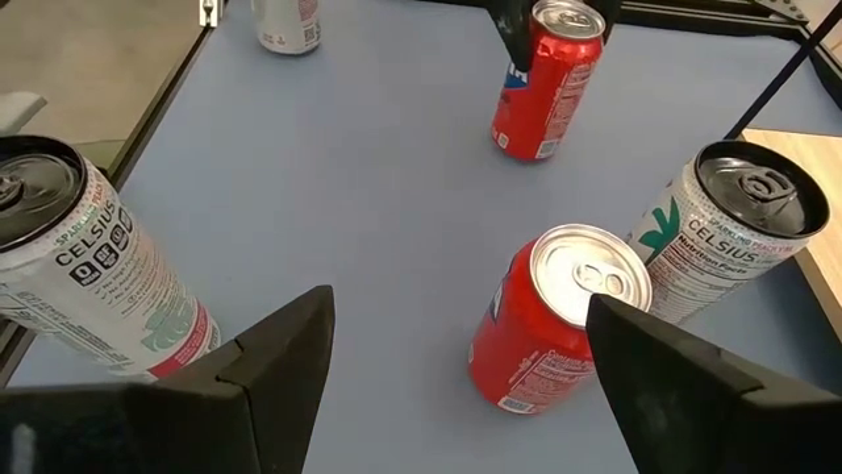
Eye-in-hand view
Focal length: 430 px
If the red can at x=542, y=92 and the silver can at x=738, y=212 were accidentally swapped, on which side of the silver can at x=738, y=212 would the red can at x=542, y=92 then be, left or right? Answer: right
If a plan requires the red can at x=542, y=92 to be left of the gripper in the camera view, is that requirement met? Answer: no
A person stands in front of the camera, facing it. Which of their hands, right or left, is nearer to the silver can at x=738, y=212? Answer: left
Reading the image line by line, starting at the top like a page of text, which of the red can at x=542, y=92 or the silver can at x=738, y=212 comes earlier? Answer: the red can
